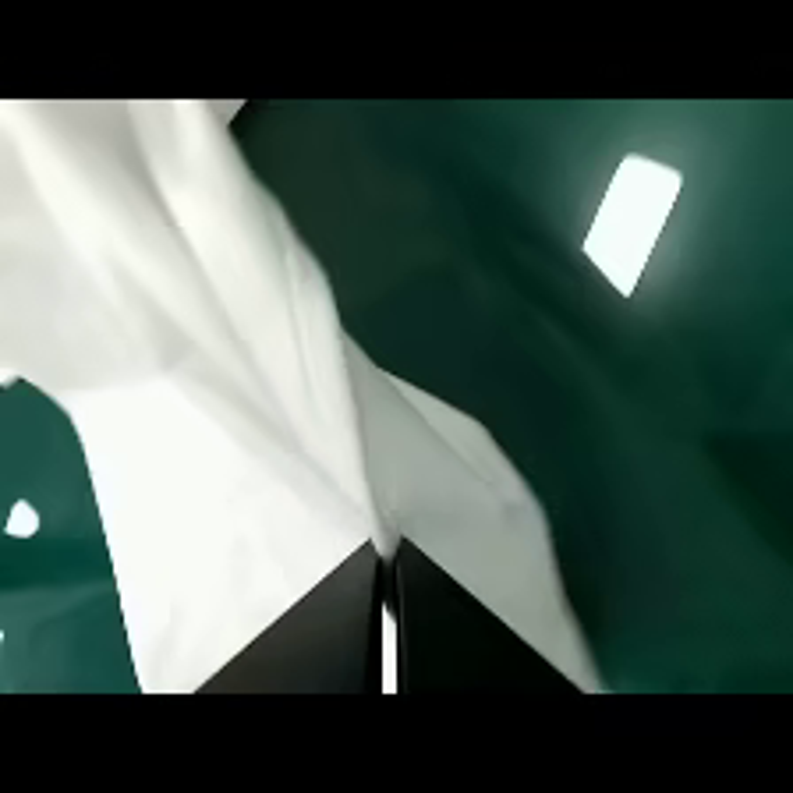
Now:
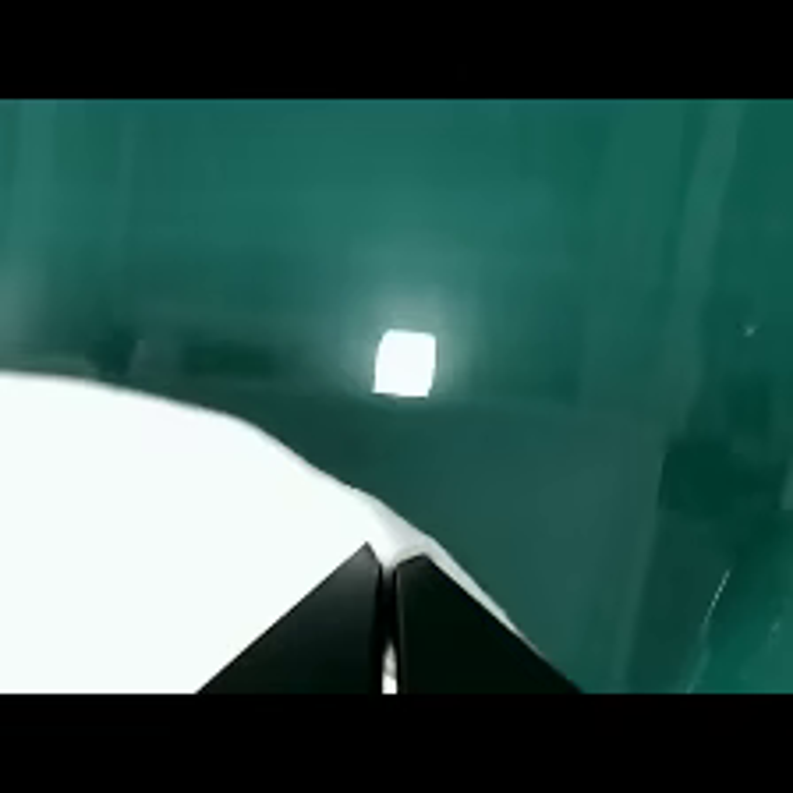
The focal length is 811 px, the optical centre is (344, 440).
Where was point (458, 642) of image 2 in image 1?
on the gripper
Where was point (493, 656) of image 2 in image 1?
on the gripper
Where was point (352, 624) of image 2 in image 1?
on the gripper
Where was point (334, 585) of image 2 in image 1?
on the gripper
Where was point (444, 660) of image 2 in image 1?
on the gripper
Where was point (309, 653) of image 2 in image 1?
on the gripper
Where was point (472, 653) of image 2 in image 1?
on the gripper
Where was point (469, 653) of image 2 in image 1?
on the gripper
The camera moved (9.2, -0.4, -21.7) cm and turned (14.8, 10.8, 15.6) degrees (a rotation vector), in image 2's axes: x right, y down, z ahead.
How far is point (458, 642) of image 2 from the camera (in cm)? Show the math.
In image 1: it moves with the camera, so can't triangulate
Depth ≈ 11.6 cm
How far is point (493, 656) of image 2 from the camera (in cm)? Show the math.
In image 1: it moves with the camera, so can't triangulate
Depth ≈ 11.1 cm
